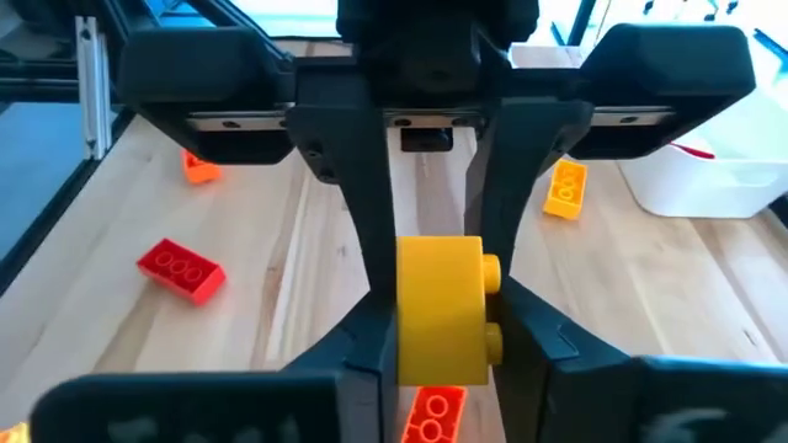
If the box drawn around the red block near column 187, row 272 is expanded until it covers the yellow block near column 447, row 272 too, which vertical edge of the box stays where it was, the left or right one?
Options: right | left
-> left
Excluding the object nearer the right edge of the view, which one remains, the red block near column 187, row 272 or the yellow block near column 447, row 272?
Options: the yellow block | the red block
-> the red block
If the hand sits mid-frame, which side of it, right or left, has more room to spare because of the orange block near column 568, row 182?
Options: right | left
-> left
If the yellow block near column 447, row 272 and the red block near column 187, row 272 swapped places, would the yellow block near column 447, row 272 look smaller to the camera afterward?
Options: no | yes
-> yes
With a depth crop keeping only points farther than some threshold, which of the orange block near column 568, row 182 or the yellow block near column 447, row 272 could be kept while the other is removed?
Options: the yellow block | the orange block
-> the orange block
